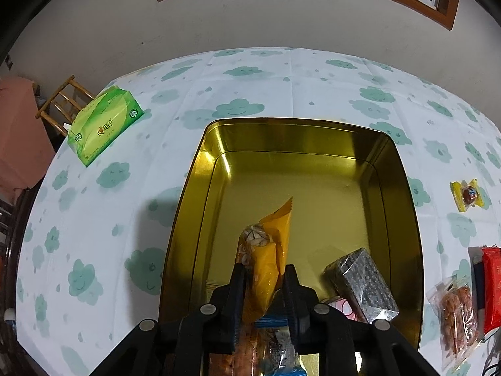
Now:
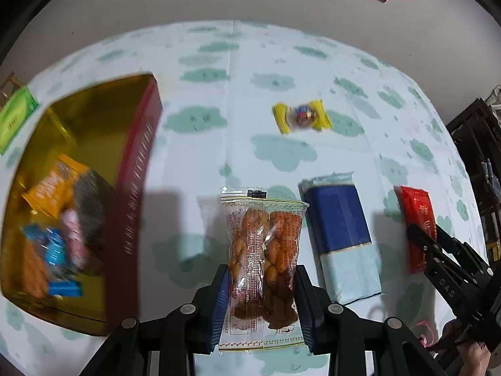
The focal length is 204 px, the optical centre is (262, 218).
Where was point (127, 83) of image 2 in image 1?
[355, 135]
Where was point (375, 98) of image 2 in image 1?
[487, 162]
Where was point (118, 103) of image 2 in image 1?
[327, 151]
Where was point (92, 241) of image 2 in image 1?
hidden
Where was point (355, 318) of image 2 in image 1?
on the gripper
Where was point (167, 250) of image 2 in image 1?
hidden
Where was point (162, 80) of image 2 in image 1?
hidden
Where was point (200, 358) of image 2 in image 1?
out of view
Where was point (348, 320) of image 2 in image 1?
on the gripper
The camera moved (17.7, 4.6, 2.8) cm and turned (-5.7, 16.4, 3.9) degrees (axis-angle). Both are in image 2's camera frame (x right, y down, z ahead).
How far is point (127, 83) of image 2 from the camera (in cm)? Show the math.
Match in image 1: (355, 135)
Lens distortion: too large to triangulate
Estimated depth ≈ 14.5 cm
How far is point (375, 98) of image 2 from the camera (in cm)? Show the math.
Match in image 1: (487, 162)
Lens distortion: too large to triangulate
Estimated depth ≈ 27.9 cm
